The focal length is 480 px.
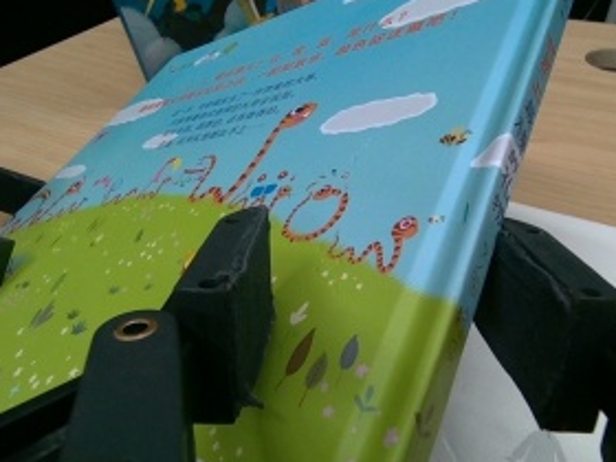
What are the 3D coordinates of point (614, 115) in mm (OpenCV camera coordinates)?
(221, -83, 330)

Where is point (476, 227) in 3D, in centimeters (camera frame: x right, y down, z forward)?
(3.0, -0.1, 8.4)

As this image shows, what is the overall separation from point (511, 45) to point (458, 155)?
0.04 m

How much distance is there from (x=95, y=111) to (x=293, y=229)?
1.210 ft

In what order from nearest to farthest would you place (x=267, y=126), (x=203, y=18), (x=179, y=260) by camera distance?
(x=179, y=260) < (x=267, y=126) < (x=203, y=18)

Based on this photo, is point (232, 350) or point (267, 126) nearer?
point (232, 350)

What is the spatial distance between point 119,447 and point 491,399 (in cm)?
13.1

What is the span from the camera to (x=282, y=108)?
0.18 meters

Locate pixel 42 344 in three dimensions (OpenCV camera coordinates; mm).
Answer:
(-85, 36, 158)

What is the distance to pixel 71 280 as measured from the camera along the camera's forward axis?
0.18 meters

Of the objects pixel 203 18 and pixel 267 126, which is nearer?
pixel 267 126

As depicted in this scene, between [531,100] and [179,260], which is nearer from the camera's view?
[531,100]

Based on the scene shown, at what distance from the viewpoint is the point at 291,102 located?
179 millimetres

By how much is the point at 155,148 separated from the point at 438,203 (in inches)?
6.64

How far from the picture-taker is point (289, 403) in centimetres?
7.8

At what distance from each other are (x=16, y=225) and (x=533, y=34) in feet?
0.85

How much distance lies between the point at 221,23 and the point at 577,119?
0.984 ft

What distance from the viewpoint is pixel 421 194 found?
0.09m

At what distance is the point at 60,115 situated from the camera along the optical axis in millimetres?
418

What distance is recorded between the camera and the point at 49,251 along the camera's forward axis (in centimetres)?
20.8

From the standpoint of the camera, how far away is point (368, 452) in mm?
66

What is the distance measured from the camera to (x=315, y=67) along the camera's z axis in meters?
0.19

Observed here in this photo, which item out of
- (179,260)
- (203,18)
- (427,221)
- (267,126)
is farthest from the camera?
(203,18)
